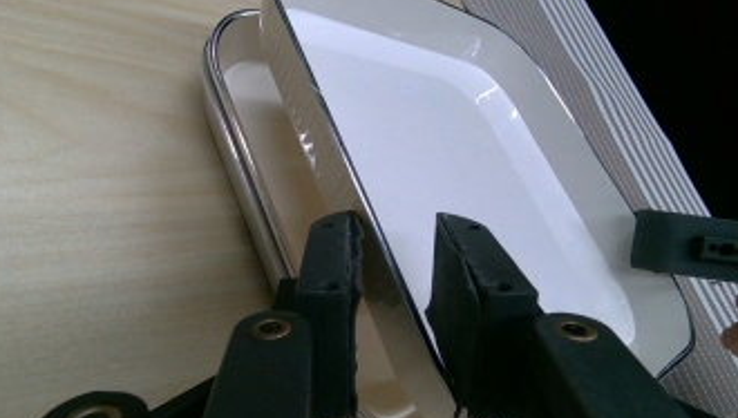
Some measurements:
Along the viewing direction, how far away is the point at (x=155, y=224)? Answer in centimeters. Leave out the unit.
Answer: 13.8
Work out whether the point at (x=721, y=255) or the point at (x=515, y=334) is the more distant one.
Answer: point at (x=721, y=255)
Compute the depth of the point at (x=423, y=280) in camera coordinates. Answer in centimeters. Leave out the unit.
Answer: 16.0
